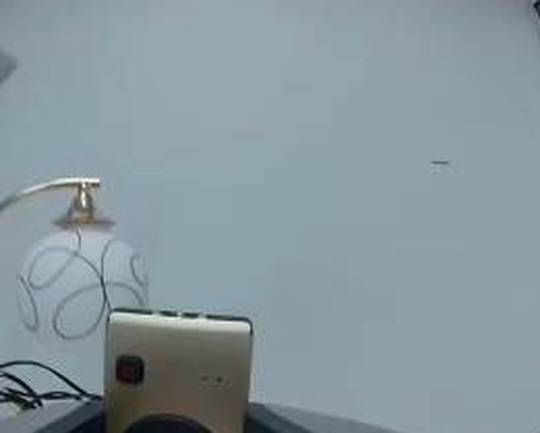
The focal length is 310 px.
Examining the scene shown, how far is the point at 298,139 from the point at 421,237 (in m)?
0.586

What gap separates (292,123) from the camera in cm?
120.2

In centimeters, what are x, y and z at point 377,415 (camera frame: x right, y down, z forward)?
(46.2, 75.2, 111.5)

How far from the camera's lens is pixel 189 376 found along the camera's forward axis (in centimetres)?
9.1

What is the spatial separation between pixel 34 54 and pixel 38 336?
5.039 ft

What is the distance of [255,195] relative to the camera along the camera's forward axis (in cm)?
115.1

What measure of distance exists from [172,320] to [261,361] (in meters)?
1.105

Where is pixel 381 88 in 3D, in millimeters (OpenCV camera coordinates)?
(462, -512, 1269)

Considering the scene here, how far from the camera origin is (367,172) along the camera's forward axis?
1214mm

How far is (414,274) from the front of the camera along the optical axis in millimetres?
1192

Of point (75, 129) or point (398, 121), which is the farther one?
point (398, 121)

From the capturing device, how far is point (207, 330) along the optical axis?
0.096m

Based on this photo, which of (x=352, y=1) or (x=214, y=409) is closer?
(x=214, y=409)

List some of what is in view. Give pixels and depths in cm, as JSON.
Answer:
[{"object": "remote control", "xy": [176, 378], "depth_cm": 9.0}]

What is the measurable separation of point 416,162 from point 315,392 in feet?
3.118

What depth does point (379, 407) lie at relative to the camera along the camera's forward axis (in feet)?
3.672

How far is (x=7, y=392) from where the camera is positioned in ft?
0.673
